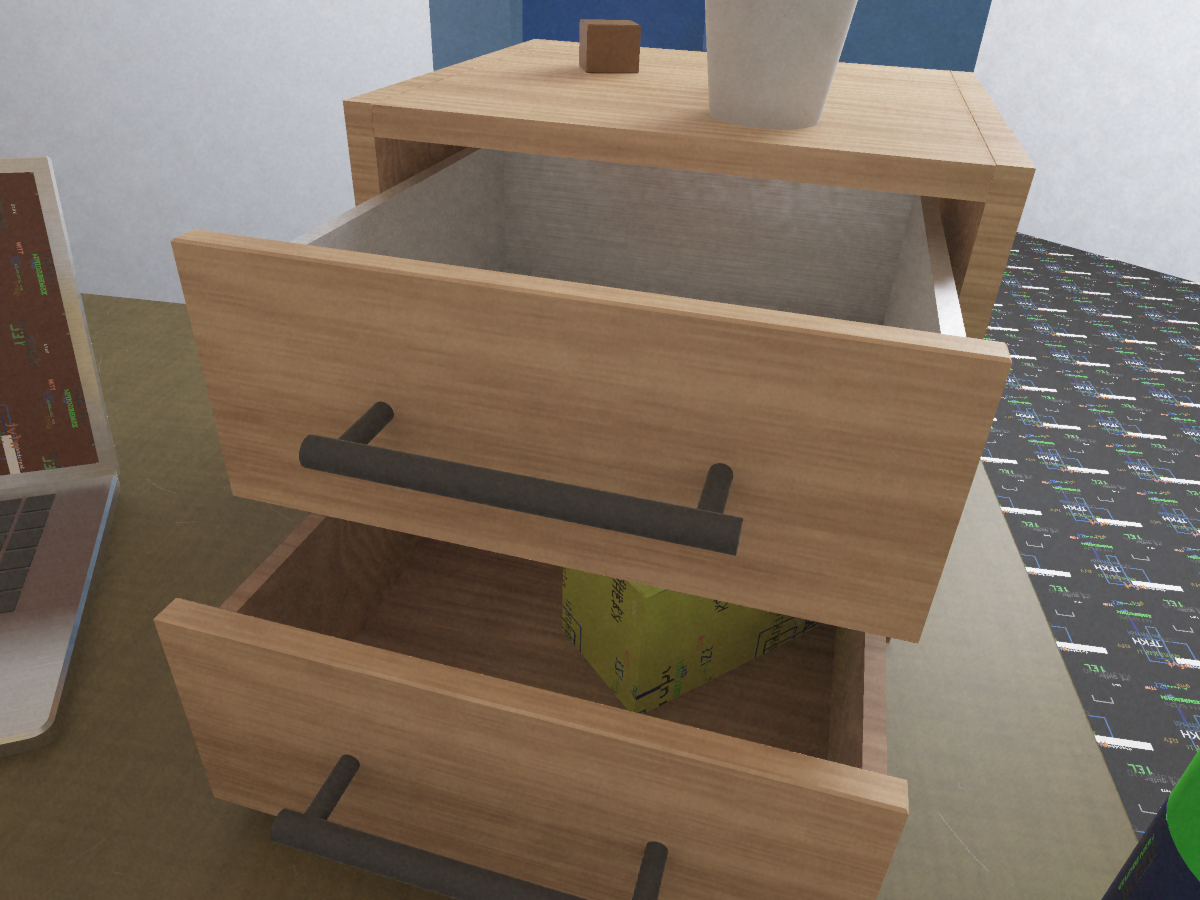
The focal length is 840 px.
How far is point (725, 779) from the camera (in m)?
0.26
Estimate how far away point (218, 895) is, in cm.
33.6
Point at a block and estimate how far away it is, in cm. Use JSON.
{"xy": [609, 46], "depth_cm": 48.3}
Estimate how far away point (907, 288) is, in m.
0.41
